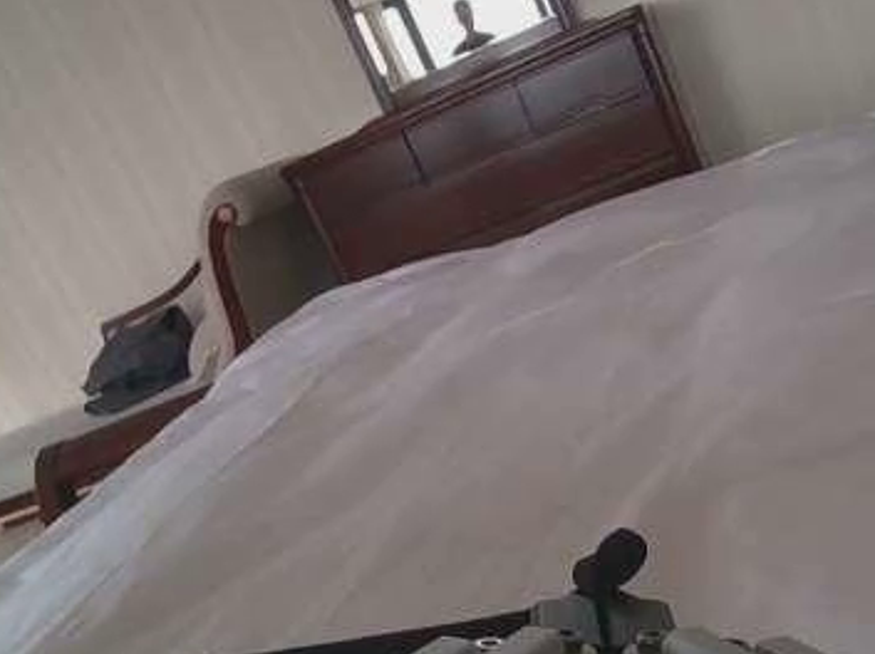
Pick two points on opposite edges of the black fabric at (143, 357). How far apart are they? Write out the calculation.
Real size ≈ 39.0 cm
Edge pixels: (85, 387), (189, 335)
Size in pixels = √((189 - 85)² + (387 - 335)²) = 116 px
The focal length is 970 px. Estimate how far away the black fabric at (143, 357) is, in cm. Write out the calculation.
Distance = focal length · real size / size in pixels = 970 · 39.0 / 116 = 326.1 cm
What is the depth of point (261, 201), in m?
2.82
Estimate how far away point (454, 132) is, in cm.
280.7
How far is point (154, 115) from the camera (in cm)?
344.1
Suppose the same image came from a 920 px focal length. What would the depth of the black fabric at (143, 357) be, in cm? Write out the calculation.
Distance = focal length · real size / size in pixels = 920 · 39.0 / 116 = 309.3 cm
